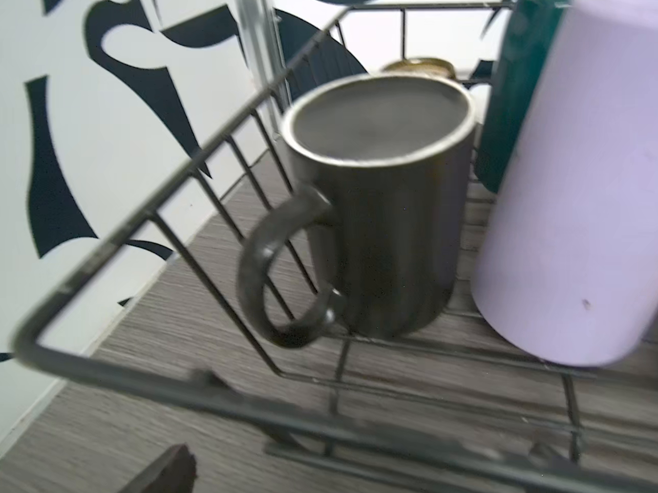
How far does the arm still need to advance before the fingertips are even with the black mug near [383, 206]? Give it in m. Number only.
0.056
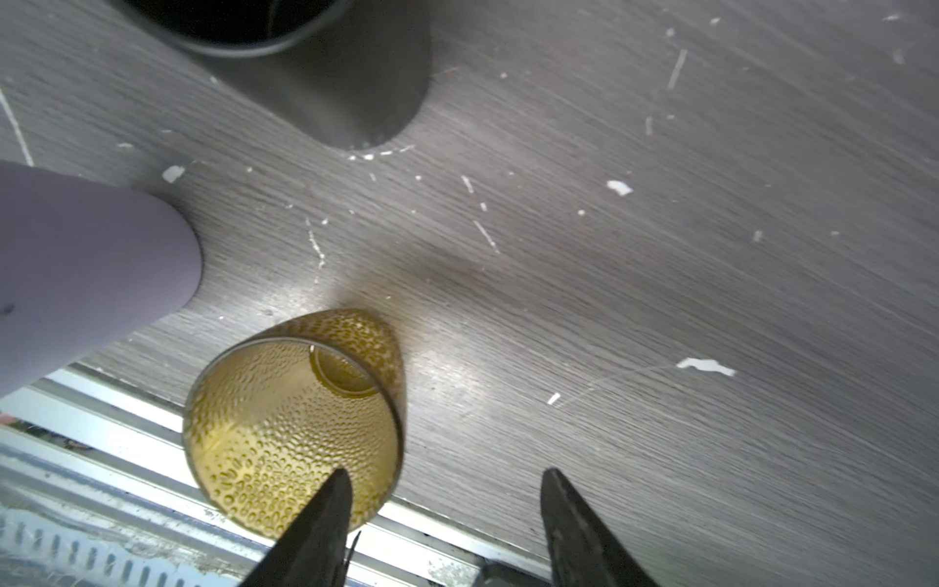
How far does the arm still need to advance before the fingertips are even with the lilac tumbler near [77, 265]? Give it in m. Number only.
0.043
